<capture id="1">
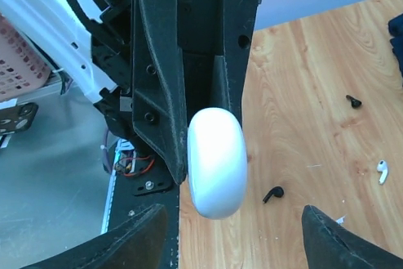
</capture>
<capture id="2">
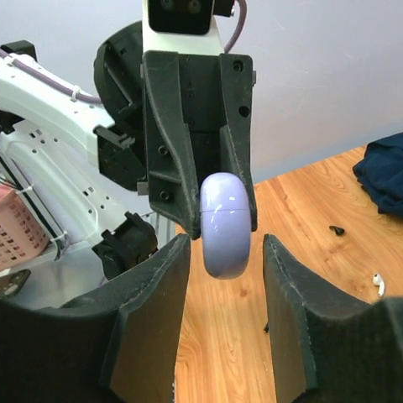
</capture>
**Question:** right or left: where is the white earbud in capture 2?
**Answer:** right

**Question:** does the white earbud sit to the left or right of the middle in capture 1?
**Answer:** right

